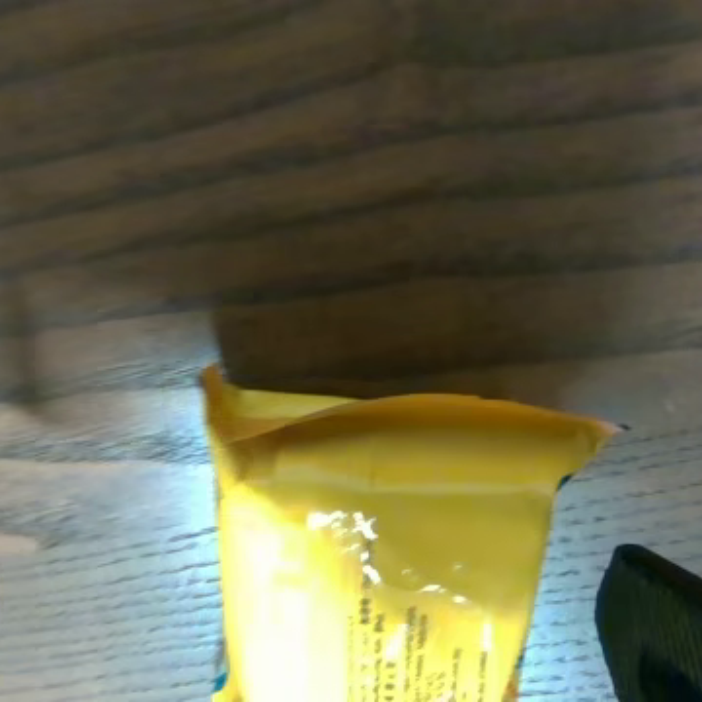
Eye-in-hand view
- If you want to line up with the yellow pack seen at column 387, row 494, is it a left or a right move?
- Right
